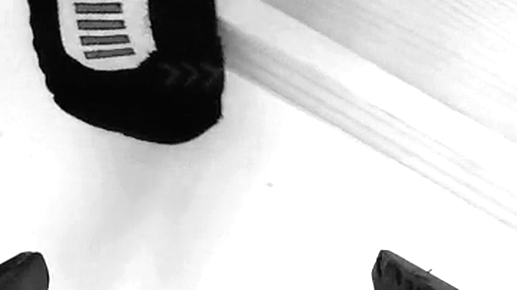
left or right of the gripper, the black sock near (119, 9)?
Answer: Left
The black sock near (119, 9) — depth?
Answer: About 9 inches
